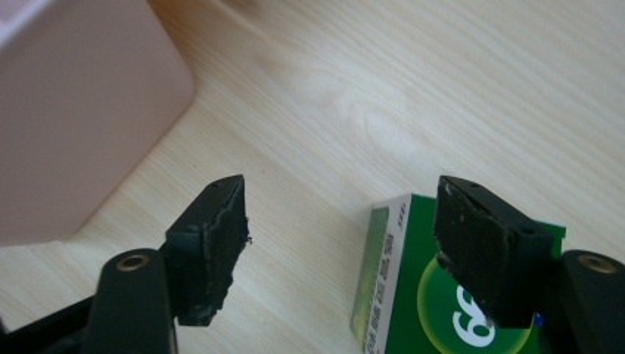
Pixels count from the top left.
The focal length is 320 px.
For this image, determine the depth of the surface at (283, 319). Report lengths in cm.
21.0 cm
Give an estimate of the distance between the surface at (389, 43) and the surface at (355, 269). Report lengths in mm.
169 mm
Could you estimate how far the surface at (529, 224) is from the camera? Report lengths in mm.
69 mm
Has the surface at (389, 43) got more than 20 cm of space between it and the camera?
yep
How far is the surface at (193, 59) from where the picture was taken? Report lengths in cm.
23.5 cm
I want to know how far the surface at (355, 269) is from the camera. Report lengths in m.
0.217 m
